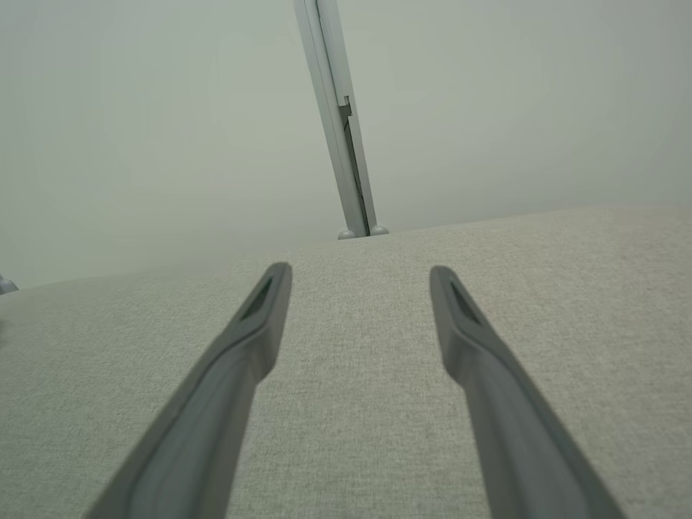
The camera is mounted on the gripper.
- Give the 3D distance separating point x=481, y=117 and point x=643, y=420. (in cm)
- ~53.5 centimeters.
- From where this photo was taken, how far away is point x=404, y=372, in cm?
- ~22.8 centimeters.
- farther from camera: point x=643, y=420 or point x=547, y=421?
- Point x=643, y=420.
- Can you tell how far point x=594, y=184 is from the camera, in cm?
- ~60.8 centimeters.
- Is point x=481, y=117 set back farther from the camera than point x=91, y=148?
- No.
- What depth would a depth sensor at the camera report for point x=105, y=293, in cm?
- ~44.4 centimeters.
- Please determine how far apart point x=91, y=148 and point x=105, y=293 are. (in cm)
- ~45.1 centimeters.
